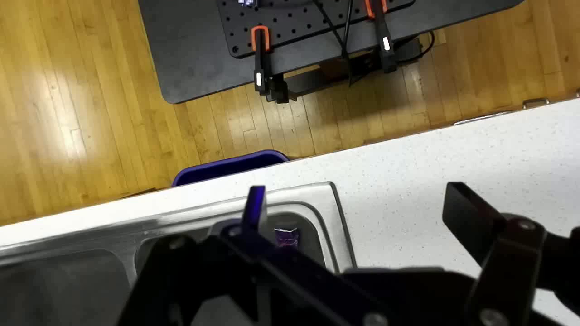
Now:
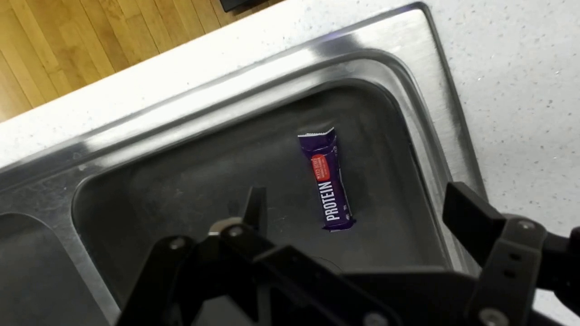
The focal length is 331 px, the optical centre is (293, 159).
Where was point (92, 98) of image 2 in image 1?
[158, 199]
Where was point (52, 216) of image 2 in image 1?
[124, 256]
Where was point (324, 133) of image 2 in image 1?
[290, 231]
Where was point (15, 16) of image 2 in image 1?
[120, 83]
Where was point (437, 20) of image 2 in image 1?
[339, 192]
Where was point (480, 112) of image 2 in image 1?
[360, 244]
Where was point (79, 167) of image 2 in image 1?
[144, 232]
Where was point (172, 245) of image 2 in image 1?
on the gripper
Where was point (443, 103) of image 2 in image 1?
[340, 236]
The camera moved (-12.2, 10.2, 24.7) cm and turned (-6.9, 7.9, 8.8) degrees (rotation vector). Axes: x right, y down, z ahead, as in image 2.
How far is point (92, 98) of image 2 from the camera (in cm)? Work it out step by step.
Match in image 1: (158, 199)
Lens distortion: small
Corrected for the turn = (158, 199) rotated by (6.9, -7.9, -8.8) degrees = (109, 185)
Disparity in y = 185 - 98 = 87 px
Pixels from centre = 185 - 159 = 26 px
Depth = (focal length · move down - pixels from centre · move ahead) / disparity = (331 · 10.2 - 26 · 24.7) / 87 = (3376.2 - 642.2) / 87 = 2734 / 87 = 31.4 cm
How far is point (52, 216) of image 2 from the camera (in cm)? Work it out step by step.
Match in image 1: (124, 256)
Lens distortion: small
Corrected for the turn = (124, 256) rotated by (6.9, -7.9, -8.8) degrees = (84, 249)
Disparity in y = 249 - 216 = 33 px
Pixels from centre = 249 - 159 = 90 px
Depth = (focal length · move down - pixels from centre · move ahead) / disparity = (331 · 10.2 - 90 · 24.7) / 33 = (3376.2 - 2223) / 33 = 1153.2 / 33 = 34.9 cm
